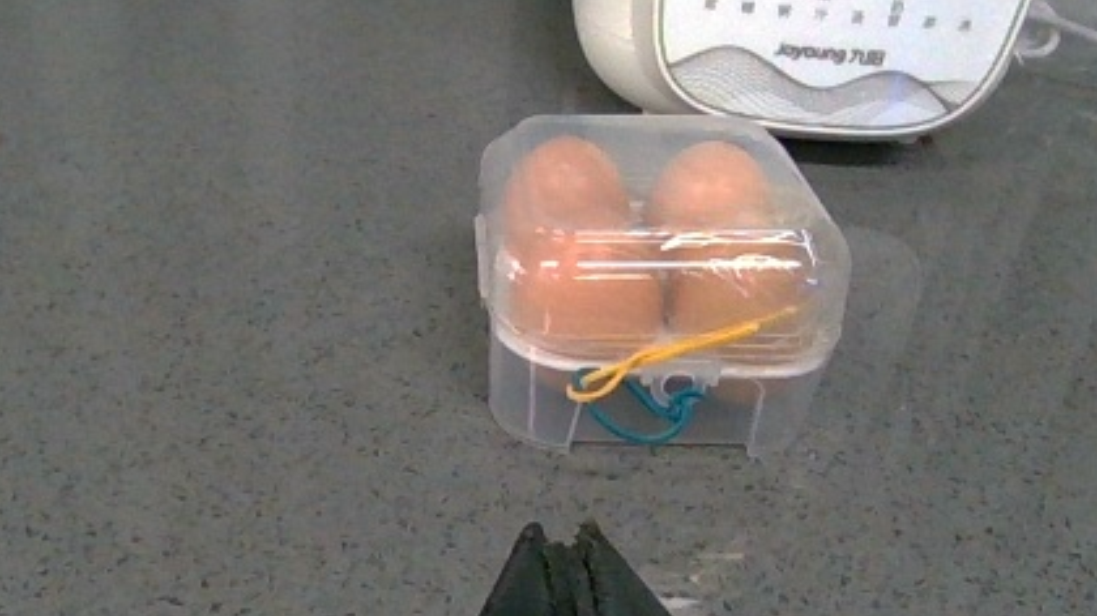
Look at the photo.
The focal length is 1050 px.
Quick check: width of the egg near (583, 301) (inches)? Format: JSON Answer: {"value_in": 1.6}
